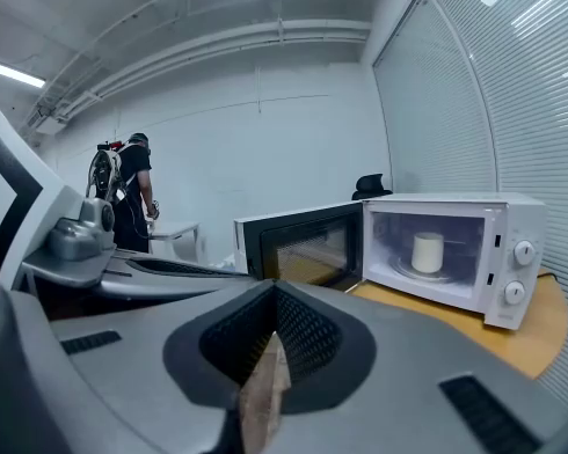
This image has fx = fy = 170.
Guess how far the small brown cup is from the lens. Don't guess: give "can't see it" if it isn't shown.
can't see it
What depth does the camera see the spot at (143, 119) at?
The camera sees the spot at (143, 119) at a depth of 1.93 metres.
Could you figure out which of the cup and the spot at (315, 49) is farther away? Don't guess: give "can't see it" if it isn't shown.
Seen from the camera, of the cup and the spot at (315, 49) the further one is the spot at (315, 49).
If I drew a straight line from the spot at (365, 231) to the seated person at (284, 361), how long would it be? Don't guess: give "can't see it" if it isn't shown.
can't see it
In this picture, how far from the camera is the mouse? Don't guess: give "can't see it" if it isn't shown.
can't see it
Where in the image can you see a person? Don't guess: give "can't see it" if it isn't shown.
(132, 185)
